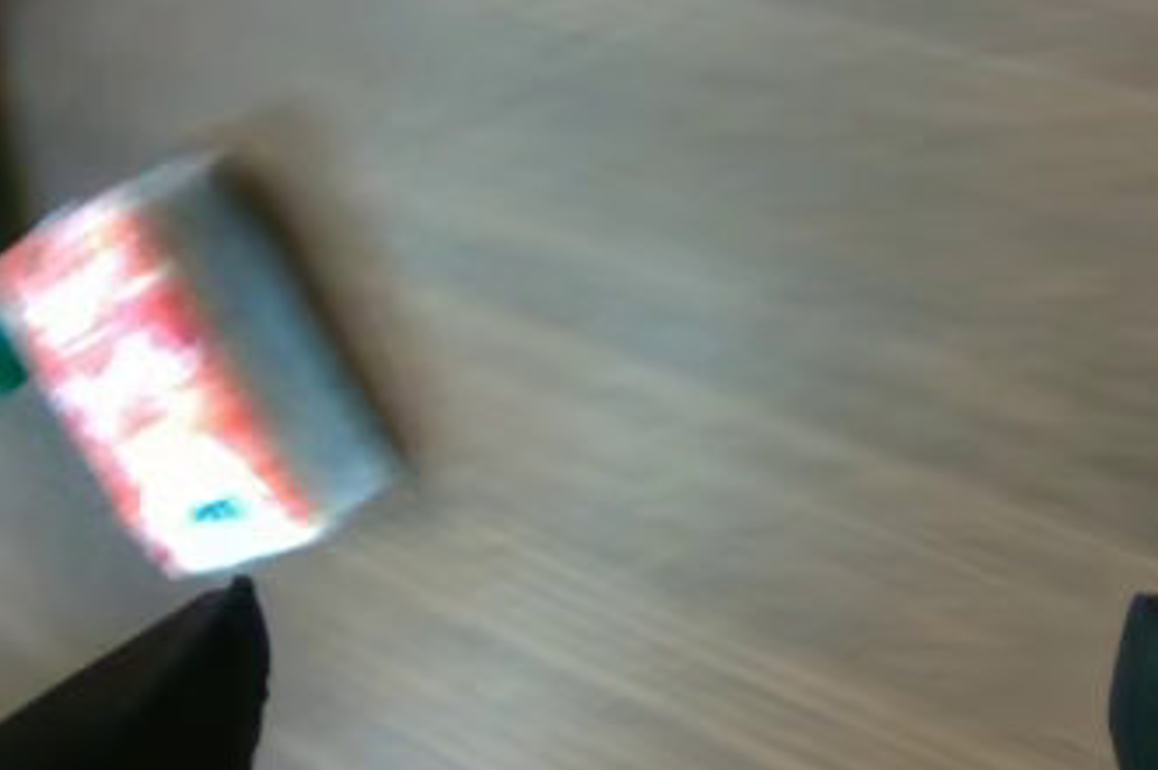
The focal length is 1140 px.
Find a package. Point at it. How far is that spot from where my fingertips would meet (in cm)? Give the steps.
Where the fingertips would meet: at (686, 648), depth ≈ 9.5 cm
Package: at (197, 379), depth ≈ 20.2 cm
Forward = object depth - fingertip depth = 20.2 - 9.5 = 10.7 cm
Right of the fingertips ≈ -8.8 cm
Down from the fingertips ≈ -0.8 cm
Distance = √(forward² + right² + down²) = √(10.7² + (-8.8)² + (-0.8)²) = 13.9 cm
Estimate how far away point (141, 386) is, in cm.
20.9
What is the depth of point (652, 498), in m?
0.198
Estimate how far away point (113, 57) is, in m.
0.223
